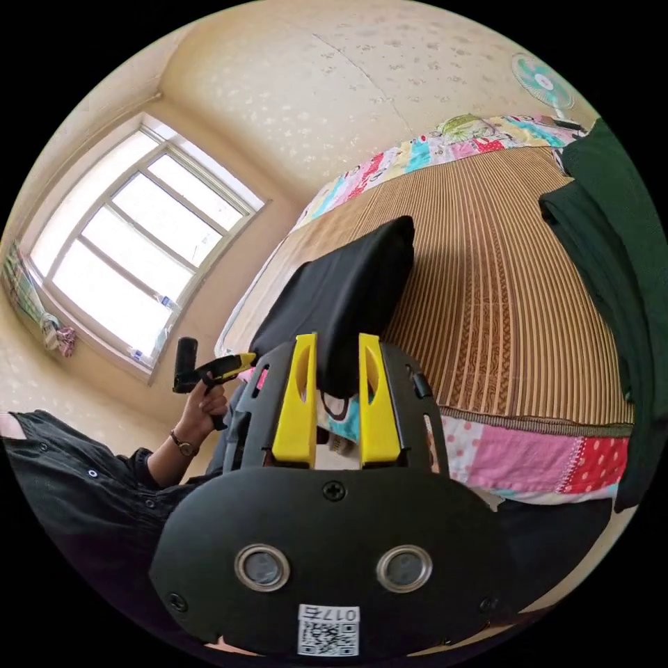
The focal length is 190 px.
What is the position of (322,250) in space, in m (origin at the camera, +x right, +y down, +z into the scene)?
(-0.041, -0.322, 0.657)

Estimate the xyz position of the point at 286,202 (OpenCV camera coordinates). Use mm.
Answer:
(-474, -1370, 1626)

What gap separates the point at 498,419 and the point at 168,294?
188.1 centimetres

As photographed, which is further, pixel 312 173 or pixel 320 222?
pixel 312 173

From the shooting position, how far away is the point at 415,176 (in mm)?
516

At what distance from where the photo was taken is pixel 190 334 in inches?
50.60

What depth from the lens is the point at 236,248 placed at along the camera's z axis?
1.42 m

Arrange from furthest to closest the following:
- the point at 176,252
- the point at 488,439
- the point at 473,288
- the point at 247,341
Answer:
the point at 176,252 → the point at 247,341 → the point at 473,288 → the point at 488,439

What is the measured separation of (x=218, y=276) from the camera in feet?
4.45

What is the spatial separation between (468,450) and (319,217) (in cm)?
114.8

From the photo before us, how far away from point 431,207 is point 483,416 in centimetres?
47.8

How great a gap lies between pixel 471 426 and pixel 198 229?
207.6 centimetres

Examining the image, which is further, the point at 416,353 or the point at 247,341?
the point at 247,341

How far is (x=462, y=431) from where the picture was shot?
16.1 centimetres

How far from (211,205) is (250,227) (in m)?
0.52

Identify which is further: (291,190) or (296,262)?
(291,190)

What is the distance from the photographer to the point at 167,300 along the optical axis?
1157 mm

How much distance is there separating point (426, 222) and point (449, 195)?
13.0cm

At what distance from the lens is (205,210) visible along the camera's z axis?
1.34 metres

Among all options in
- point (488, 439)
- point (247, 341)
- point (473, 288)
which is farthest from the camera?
point (247, 341)

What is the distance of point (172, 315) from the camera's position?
46.91 inches

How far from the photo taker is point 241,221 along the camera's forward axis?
1.52 m

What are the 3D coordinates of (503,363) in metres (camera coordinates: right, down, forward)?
(0.183, 0.025, 0.161)
